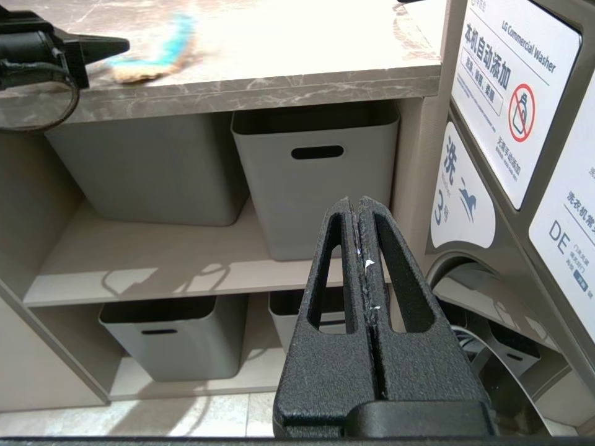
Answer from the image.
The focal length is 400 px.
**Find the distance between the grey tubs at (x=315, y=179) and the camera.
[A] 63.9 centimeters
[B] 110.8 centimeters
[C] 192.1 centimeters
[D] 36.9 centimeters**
A

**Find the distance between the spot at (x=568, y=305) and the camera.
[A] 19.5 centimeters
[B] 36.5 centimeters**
A

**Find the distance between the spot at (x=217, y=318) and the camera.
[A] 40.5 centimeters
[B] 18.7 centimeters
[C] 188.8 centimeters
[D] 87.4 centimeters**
D

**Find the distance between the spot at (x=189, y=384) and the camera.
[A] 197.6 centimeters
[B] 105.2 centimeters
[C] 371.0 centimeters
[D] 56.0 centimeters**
B

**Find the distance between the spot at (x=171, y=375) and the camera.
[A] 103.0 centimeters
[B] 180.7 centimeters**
A

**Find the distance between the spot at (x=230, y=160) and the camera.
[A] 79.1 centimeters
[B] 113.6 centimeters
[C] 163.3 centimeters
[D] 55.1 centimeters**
A

